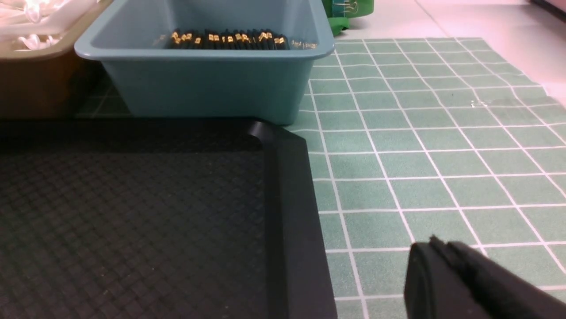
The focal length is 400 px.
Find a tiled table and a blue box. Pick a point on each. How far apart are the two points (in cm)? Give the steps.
Tiled table: at (420, 155), depth ≈ 36.2 cm
Blue box: at (212, 88), depth ≈ 36.5 cm
Offset across the image ≈ 19.8 cm
Depth offset = 36.5 − 36.2 = 0.3 cm
Distance = √(offset across the image² + depth offset²) = √(19.8² + 0.3²) = 19.8 cm
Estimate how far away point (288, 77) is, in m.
0.36
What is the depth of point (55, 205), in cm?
29.9
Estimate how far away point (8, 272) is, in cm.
25.3
